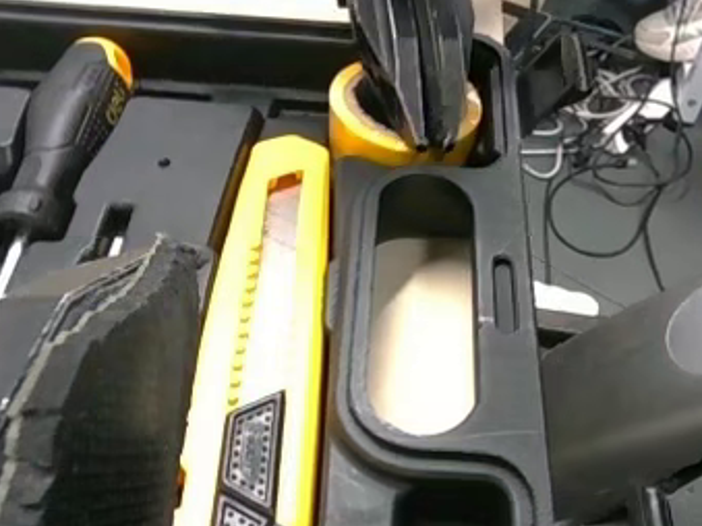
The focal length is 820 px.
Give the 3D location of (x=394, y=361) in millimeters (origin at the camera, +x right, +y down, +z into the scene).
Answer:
(12, 26, 213)

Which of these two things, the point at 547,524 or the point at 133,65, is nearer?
the point at 547,524

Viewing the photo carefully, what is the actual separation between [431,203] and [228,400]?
8.0 cm

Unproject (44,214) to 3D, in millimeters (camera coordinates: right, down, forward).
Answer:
(-80, -12, 222)

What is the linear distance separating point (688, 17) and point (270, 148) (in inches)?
51.26

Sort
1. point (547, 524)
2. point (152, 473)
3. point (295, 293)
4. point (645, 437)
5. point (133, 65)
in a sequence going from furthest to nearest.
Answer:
point (645, 437) > point (133, 65) > point (295, 293) > point (547, 524) > point (152, 473)

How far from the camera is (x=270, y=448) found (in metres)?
0.18

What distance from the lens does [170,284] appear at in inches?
3.52

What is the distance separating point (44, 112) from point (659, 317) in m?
0.30

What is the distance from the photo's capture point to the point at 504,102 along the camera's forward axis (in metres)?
0.23

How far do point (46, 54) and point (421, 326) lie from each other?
6.14 inches

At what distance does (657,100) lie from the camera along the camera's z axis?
1357 millimetres

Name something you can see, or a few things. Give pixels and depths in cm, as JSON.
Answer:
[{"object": "yellow tape roll", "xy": [355, 106], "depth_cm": 23.8}]

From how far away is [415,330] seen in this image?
22.1 cm

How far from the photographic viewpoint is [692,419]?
368mm

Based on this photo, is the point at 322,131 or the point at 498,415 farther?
the point at 322,131

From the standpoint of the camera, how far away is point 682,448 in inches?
14.92

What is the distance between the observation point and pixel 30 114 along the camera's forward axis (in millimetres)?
247
